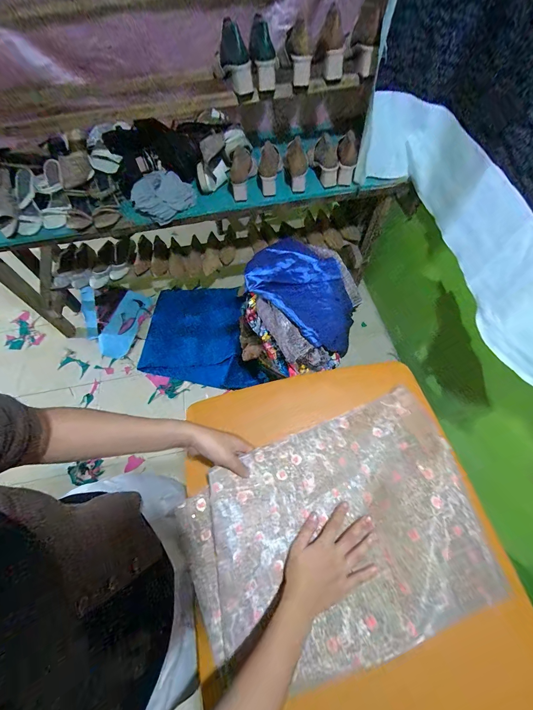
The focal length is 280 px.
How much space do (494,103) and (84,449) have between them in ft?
3.549

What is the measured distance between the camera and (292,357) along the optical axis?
29.76 inches

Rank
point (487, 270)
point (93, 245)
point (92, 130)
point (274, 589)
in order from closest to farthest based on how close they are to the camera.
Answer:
point (274, 589)
point (487, 270)
point (92, 130)
point (93, 245)

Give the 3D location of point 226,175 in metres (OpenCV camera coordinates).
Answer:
(-0.138, -0.613, 0.960)

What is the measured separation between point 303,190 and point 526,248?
25.83 inches

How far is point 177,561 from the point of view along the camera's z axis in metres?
0.423

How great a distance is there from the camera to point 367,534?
0.428 m

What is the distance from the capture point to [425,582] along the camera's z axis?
37.1 cm

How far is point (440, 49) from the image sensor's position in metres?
0.703

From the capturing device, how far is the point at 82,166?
91.4 centimetres

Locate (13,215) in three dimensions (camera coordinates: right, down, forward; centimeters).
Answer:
(-85.2, -47.0, 95.0)

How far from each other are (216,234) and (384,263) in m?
0.830

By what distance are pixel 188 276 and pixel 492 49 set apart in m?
1.287

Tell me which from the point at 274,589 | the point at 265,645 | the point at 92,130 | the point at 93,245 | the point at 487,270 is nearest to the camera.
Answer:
the point at 265,645

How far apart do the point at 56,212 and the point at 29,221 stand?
98mm

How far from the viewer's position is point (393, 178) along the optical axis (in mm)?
943

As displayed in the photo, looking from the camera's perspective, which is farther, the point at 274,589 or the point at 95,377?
the point at 95,377

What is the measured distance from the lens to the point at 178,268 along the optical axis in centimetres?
142.4

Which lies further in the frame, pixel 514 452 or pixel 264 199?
pixel 264 199

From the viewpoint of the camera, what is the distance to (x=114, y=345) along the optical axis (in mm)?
1410

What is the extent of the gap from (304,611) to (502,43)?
45.32 inches

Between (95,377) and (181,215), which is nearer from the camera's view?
(181,215)

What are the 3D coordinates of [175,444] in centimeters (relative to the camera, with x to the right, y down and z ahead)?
(-13.6, 13.4, 41.9)
